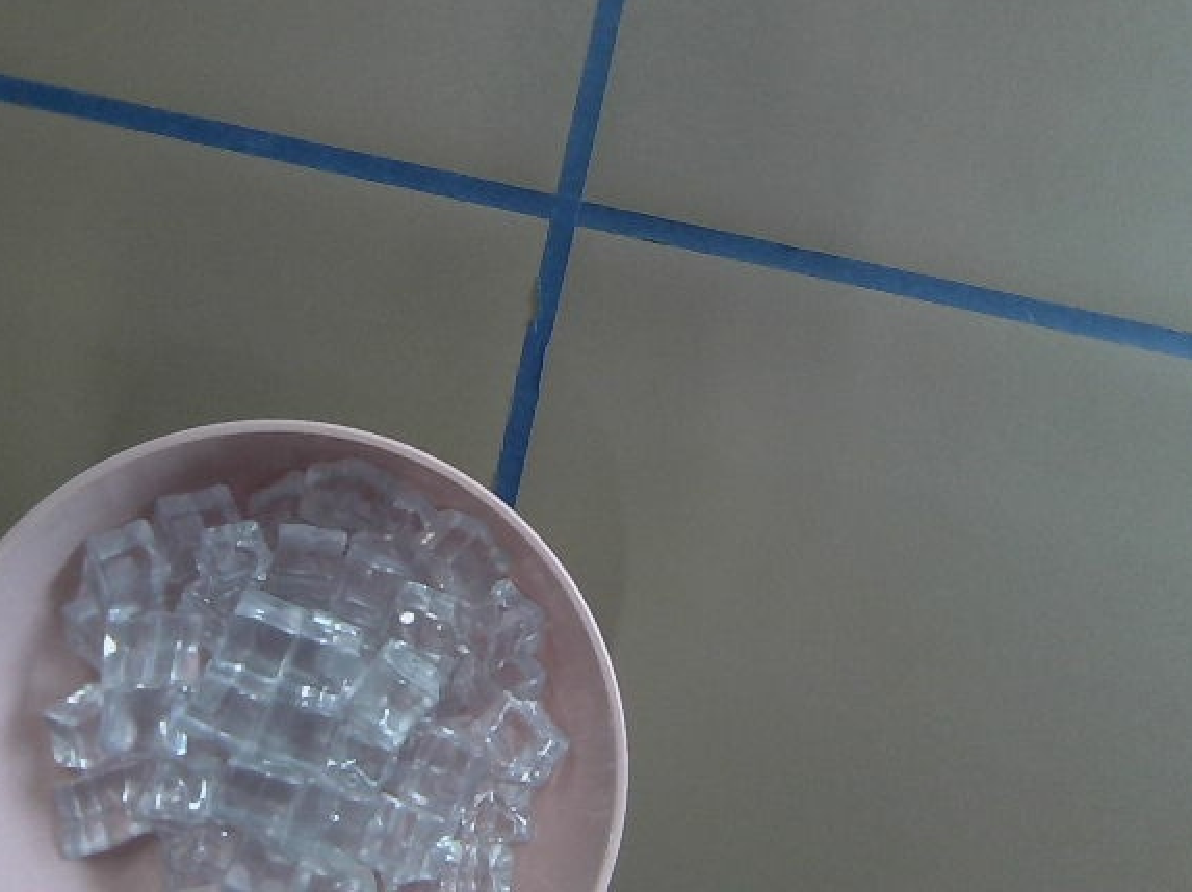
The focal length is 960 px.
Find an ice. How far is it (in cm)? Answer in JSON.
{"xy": [75, 716], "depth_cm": 31.5}
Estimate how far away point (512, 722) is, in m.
0.33
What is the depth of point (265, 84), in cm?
37.4
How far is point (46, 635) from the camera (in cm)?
31.3
